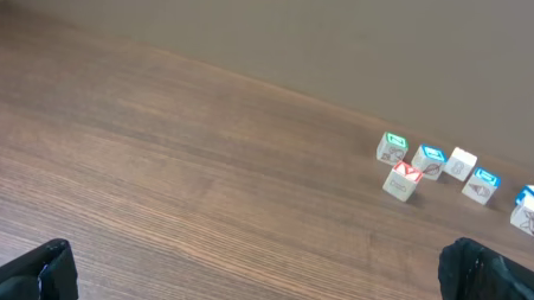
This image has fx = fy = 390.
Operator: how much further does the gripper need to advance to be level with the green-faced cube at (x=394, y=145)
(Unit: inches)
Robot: Approximately 14.2 in.
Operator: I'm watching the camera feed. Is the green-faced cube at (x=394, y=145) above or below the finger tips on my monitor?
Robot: Above.
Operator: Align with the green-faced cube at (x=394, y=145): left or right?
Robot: Right.
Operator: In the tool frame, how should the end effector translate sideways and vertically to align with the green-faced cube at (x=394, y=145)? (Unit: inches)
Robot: 6.5 in right / 6.7 in down.
